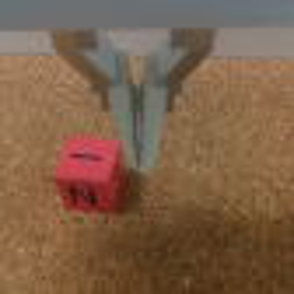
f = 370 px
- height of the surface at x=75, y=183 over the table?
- 0.033 metres.
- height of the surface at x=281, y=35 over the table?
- 0.017 metres.
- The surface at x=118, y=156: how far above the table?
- 0.032 metres.
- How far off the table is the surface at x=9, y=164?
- 0.000 metres.
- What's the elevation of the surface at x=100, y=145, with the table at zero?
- 0.038 metres.
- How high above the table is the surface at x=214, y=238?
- 0.000 metres.
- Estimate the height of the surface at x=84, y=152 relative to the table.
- 0.038 metres.
